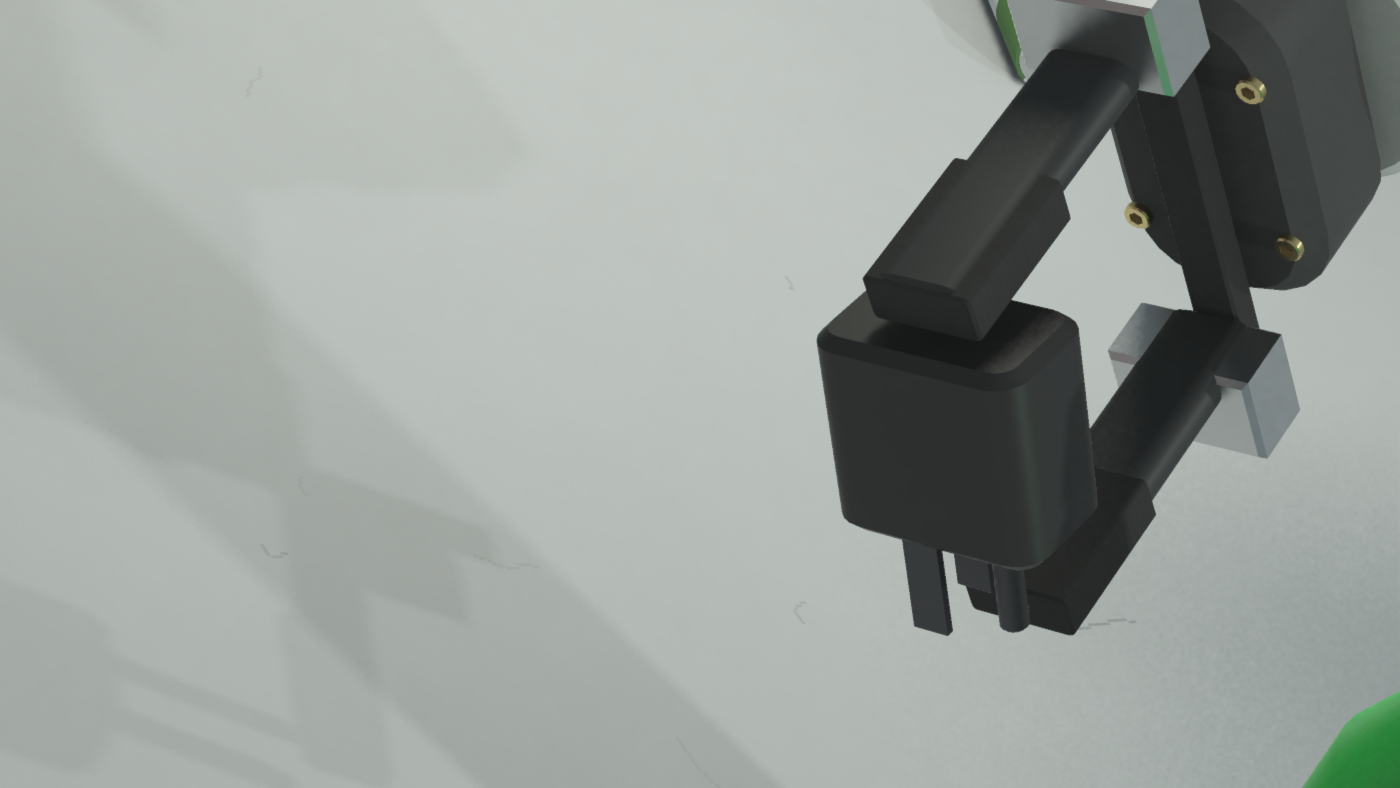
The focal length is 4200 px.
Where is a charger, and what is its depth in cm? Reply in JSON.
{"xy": [961, 447], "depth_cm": 62.2}
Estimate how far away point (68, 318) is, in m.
0.750
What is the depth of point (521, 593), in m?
0.743
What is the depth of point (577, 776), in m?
0.708
